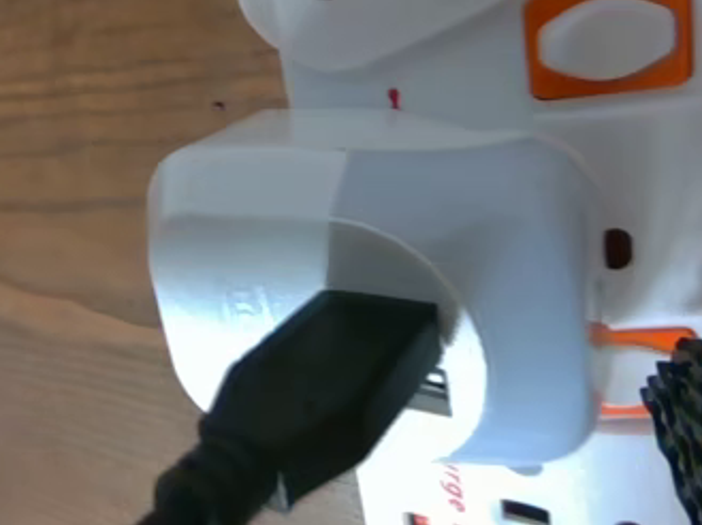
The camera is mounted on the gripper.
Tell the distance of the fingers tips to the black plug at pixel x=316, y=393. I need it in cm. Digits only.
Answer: 2.9
